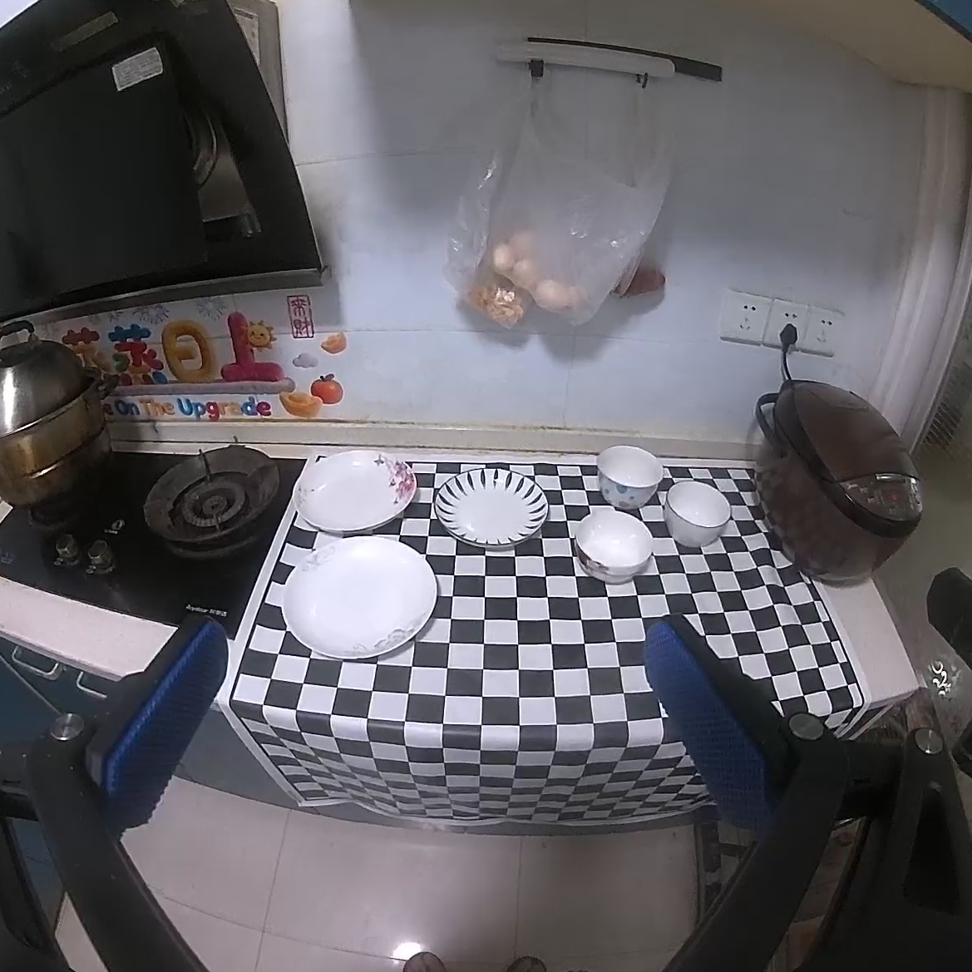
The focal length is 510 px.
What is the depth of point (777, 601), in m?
0.624
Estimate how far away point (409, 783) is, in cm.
60.7
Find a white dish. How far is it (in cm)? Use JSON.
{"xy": [362, 595], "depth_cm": 69.3}
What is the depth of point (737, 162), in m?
0.573
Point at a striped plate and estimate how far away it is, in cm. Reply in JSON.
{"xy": [492, 509], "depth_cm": 82.6}
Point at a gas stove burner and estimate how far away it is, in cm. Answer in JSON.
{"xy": [210, 501], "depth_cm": 82.9}
